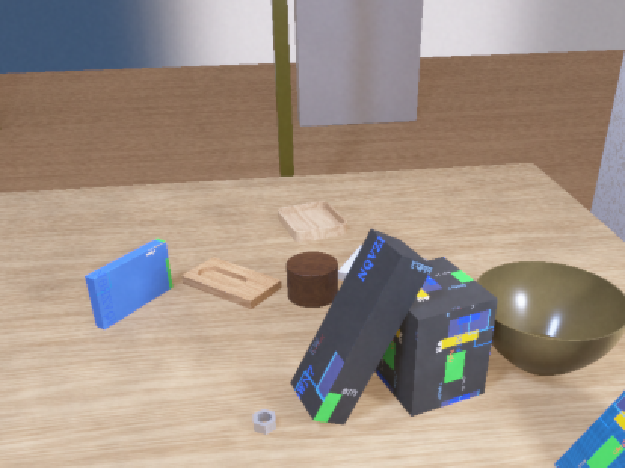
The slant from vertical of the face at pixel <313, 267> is 89 degrees.
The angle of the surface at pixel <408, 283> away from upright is 0 degrees.
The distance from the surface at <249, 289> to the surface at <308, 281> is 3.0 in.
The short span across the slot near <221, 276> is 1.1 in.
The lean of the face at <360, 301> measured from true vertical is 29 degrees.
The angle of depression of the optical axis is 26 degrees.
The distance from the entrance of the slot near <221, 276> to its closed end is 0.3 in.
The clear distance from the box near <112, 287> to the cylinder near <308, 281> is 5.4 in.
